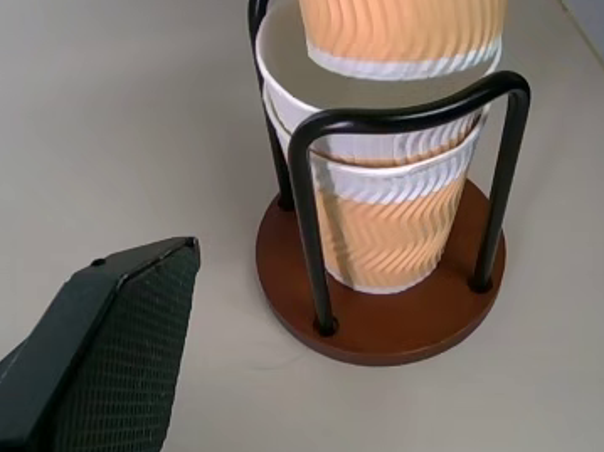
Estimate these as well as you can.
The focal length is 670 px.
Seen from the camera, which is farther off, point [49, 226] or point [56, 415]? Format: JSON

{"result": "point [49, 226]"}

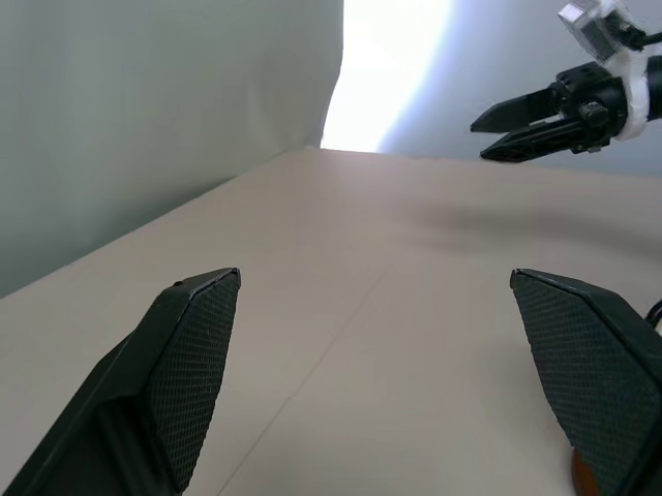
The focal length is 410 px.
Seen from the camera, which is farther off, point [106, 415] or point [336, 53]? Format: JSON

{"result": "point [336, 53]"}

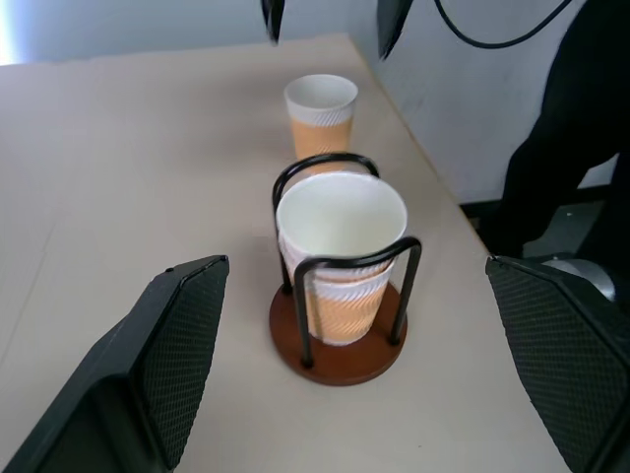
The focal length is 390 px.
Seen from the camera, which is farther off, point [250, 305] or point [5, 257]? Format: JSON

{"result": "point [5, 257]"}

